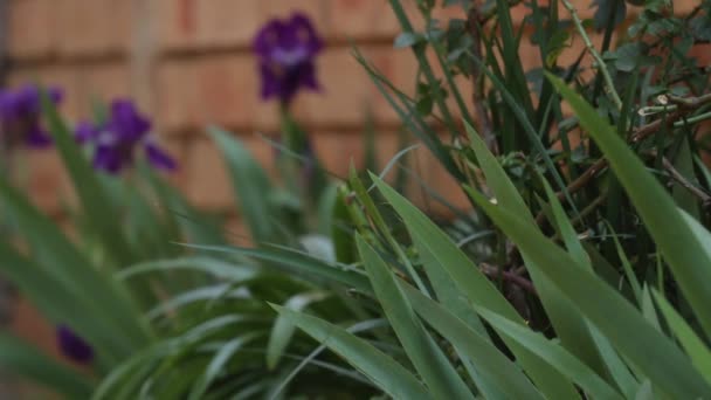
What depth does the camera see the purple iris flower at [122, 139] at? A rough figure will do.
Approximately 162cm

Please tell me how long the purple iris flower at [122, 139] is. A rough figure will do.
Approximately 11cm

